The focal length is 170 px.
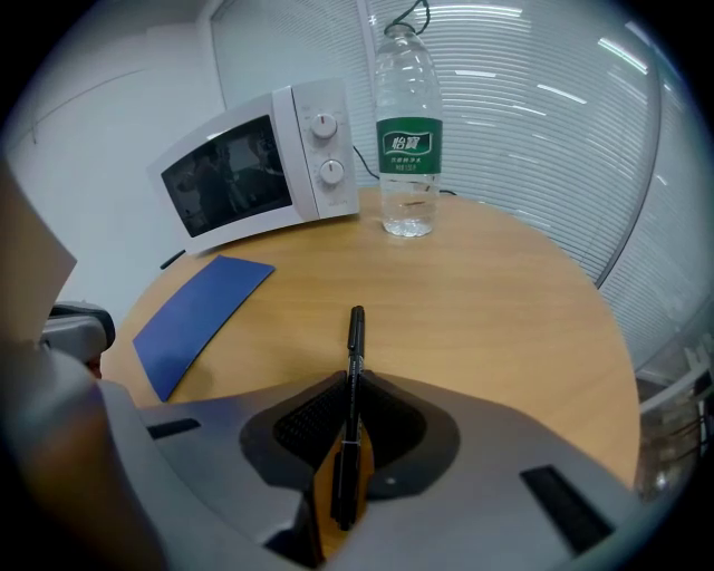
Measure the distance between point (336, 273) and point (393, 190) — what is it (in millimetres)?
142

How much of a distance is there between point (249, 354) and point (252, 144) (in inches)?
12.52

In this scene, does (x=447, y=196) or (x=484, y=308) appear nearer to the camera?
(x=484, y=308)

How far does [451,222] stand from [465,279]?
173 millimetres

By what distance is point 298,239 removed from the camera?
0.299 meters

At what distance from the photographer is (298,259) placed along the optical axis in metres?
0.242

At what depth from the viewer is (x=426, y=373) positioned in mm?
105

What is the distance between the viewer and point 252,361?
0.414 feet

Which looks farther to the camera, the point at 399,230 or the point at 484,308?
the point at 399,230

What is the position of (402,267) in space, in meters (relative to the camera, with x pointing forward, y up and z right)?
(0.198, 0.024, 0.055)

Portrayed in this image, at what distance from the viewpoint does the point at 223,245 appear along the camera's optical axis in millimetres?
349

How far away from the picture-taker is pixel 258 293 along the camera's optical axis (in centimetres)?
19.4

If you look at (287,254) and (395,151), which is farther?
(287,254)

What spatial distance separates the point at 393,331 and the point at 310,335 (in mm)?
71

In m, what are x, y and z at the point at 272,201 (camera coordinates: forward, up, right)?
(0.276, 0.160, -0.158)

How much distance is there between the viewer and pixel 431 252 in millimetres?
214

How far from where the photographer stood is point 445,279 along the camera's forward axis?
172 millimetres
